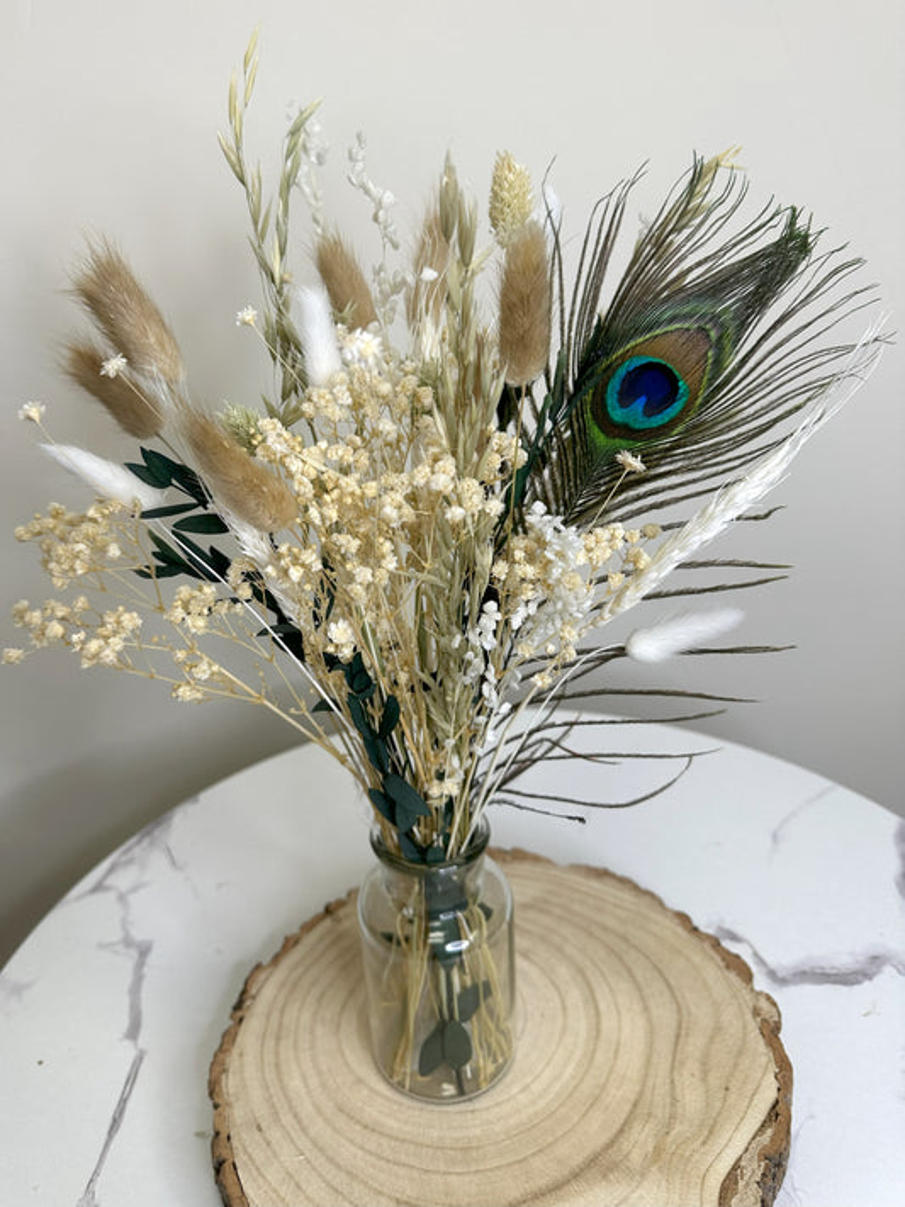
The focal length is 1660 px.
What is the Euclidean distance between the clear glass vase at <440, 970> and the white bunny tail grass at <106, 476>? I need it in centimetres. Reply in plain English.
The distance separating the clear glass vase at <440, 970> and the white bunny tail grass at <106, 476> is roughly 24.5 cm.

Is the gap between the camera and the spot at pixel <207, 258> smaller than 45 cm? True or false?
False

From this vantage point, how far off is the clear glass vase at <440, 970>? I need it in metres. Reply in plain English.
The clear glass vase at <440, 970> is at a depth of 0.687 m.

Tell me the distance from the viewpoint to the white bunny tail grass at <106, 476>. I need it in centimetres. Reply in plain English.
The distance from the camera to the white bunny tail grass at <106, 476> is 60.9 cm.

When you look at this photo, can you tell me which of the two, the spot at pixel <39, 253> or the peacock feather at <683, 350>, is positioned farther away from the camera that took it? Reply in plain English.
Looking at the spot at pixel <39, 253> and the peacock feather at <683, 350>, the one further back is the spot at pixel <39, 253>.

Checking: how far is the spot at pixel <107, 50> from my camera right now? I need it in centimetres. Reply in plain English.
Measured from the camera, the spot at pixel <107, 50> is 76.6 cm away.

